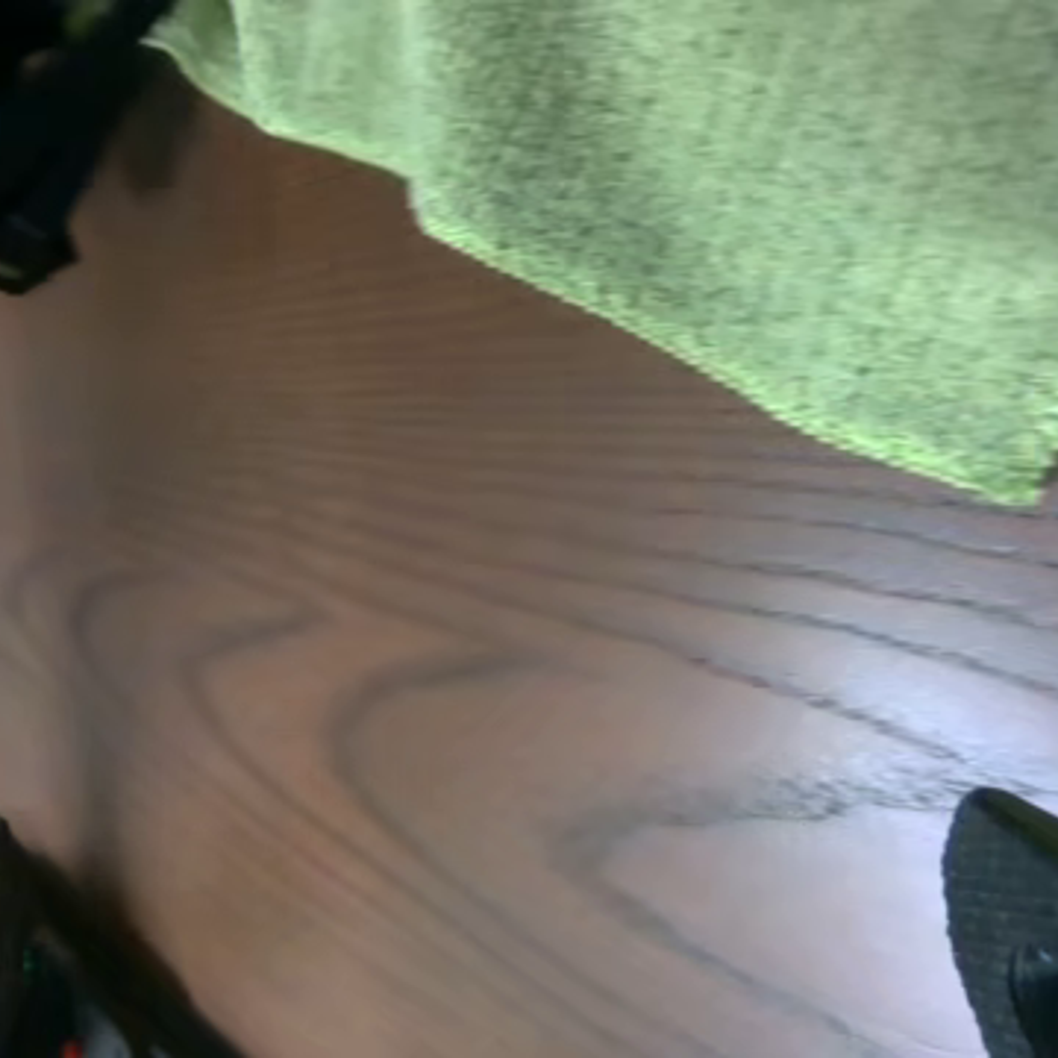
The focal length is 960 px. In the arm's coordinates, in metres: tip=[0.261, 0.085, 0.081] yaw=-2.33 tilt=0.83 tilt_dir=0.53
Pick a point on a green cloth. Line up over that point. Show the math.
Green cloth: at (865, 192)
Where the gripper would land: (877, 647)
Error right in the picture ~ -0.009 m
Error up in the picture ~ 0.073 m
Picture right, in the arm's axes = (cos(yaw), sin(yaw)) = (cos(-2.33), sin(-2.33)) = (-0.688, -0.725)
Picture up, in the arm's axes = (-sin(yaw), cos(yaw)) = (0.725, -0.688)
Move = error right * picture right + error up * picture up = -0.009 * (-0.688, -0.725) + 0.073 * (0.725, -0.688) = (0.059, -0.044) m
Goal = tip + move = (0.261, 0.085) + (0.059, -0.044) = (0.320, 0.041) m
Distance to move = sqrt(0.059**2 + (-0.044)**2) = 0.074 m
Lined up already (within 0.02 m)? 0.074 >= 0.02, so no
